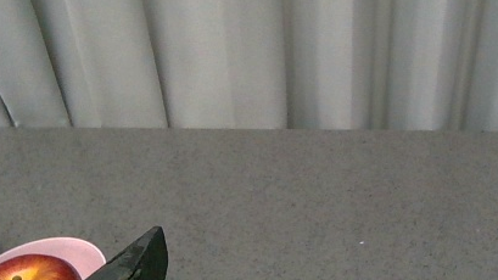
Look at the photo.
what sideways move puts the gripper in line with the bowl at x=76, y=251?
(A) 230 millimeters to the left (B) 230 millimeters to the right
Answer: (A)
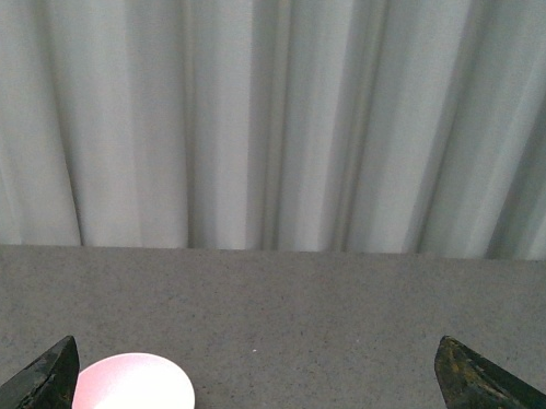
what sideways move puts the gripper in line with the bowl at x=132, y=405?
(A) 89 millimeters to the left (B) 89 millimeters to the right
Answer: (A)
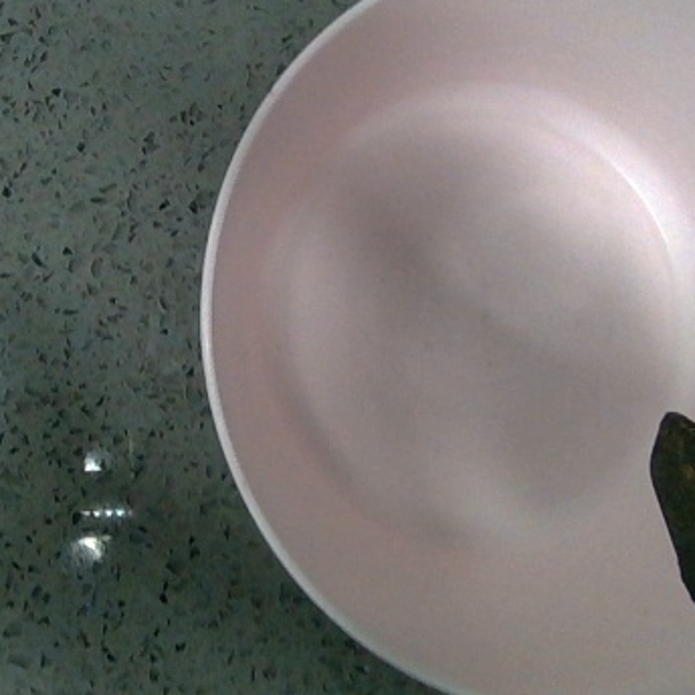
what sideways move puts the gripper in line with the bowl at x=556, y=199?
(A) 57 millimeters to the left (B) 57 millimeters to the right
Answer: (B)
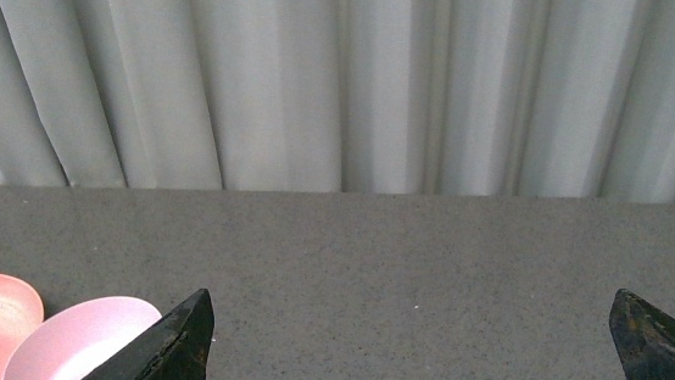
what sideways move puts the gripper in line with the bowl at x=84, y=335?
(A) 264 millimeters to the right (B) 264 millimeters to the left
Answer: (B)
